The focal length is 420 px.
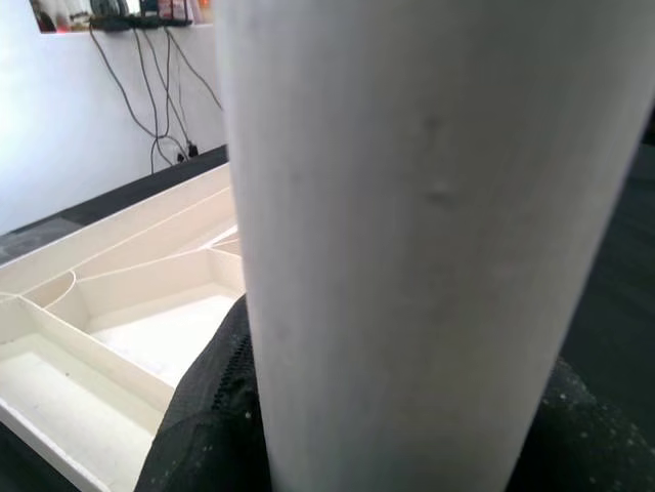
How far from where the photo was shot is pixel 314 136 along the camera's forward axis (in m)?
0.046

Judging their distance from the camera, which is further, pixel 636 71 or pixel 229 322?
pixel 229 322

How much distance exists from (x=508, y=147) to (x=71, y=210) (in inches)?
18.62

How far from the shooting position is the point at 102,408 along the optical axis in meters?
0.214

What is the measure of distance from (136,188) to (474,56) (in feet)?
1.524

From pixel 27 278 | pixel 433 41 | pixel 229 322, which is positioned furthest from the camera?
pixel 27 278

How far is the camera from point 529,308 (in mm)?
52

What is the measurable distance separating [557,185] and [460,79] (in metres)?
0.016

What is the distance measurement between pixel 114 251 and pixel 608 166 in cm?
31.6

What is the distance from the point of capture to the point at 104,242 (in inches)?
12.28

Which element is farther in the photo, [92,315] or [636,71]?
[92,315]

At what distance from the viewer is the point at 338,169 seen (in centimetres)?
4.7

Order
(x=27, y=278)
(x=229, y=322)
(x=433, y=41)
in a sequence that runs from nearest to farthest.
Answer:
(x=433, y=41), (x=229, y=322), (x=27, y=278)

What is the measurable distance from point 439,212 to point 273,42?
0.026 metres

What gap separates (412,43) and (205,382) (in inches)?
2.14

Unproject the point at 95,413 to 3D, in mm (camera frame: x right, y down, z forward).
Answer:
(-117, 87, 212)

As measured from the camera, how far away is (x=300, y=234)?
0.052 m

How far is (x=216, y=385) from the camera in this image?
0.207 ft

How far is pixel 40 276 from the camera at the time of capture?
0.274m

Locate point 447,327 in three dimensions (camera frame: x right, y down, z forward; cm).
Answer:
(1.5, 1.1, 5.2)

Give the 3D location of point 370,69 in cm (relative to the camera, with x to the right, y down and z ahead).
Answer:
(0.5, -1.7, 4.2)

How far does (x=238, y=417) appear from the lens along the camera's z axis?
0.061 metres
